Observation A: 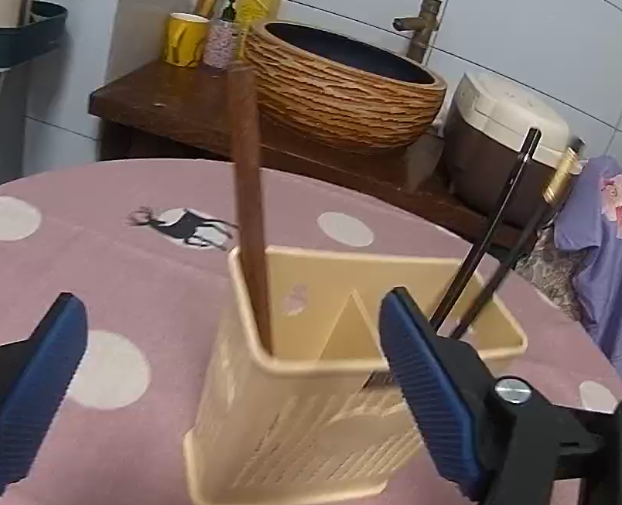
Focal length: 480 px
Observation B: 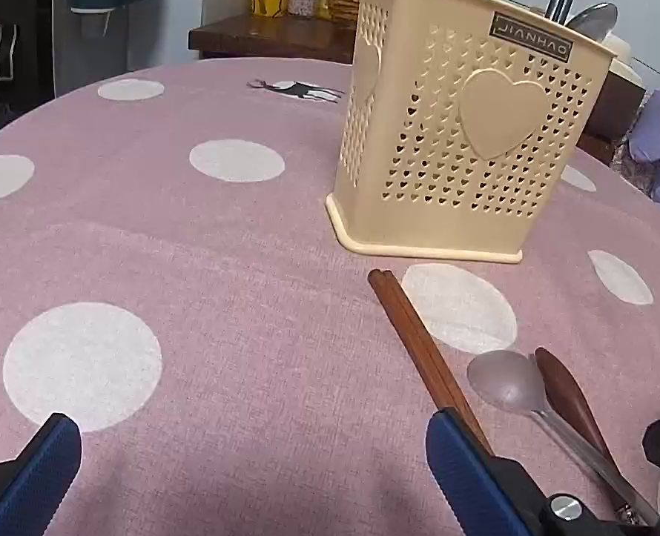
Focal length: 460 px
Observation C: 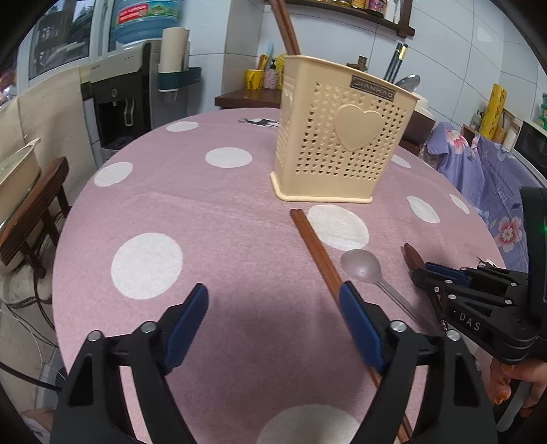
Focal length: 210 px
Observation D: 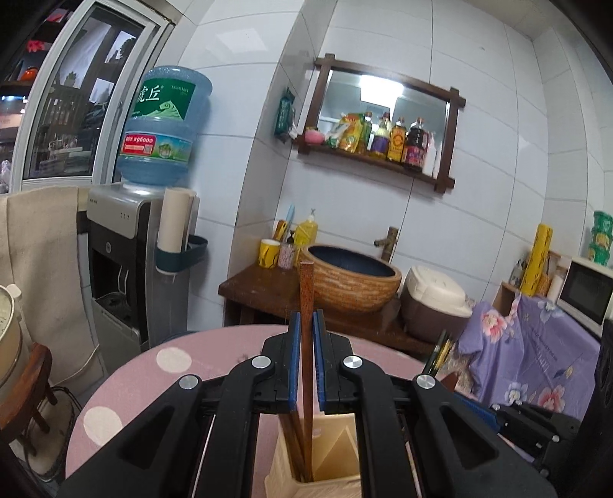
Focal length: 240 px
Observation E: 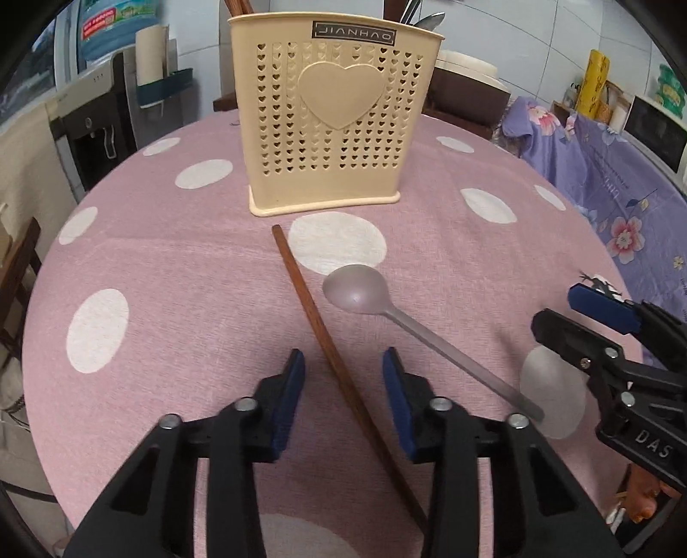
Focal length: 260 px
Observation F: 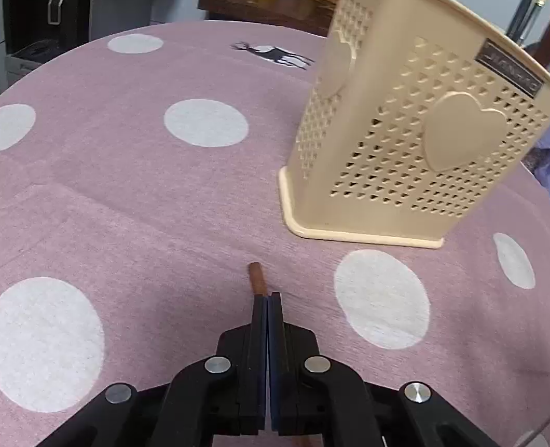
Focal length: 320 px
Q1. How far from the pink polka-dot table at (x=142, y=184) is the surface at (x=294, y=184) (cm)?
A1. about 9.7 cm

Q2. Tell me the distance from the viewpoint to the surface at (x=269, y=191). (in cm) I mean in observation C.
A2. about 24.5 cm

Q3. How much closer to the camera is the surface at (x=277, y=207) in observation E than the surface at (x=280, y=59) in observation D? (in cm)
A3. 39.3 cm

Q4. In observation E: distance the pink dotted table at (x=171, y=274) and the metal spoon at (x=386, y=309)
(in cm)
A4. about 14.7 cm

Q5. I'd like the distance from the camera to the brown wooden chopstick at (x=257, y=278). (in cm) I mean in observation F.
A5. about 17.0 cm

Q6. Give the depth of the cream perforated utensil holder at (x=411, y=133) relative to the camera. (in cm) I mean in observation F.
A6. about 13.8 cm

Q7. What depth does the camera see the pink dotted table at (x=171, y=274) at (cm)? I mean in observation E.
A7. about 15.6 cm

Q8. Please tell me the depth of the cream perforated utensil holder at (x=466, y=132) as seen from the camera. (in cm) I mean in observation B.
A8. about 22.1 cm

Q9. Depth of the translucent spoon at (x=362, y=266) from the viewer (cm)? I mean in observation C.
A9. about 18.2 cm

